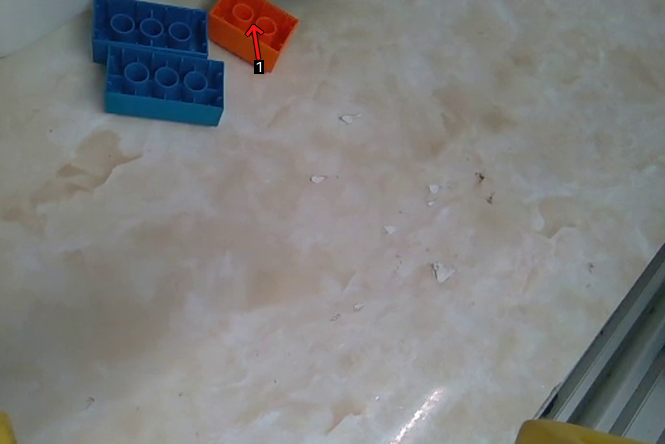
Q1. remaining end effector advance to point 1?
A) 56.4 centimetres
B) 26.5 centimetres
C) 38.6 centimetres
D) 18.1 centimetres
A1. B

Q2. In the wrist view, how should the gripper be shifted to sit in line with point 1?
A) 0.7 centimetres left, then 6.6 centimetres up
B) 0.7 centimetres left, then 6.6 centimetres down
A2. A

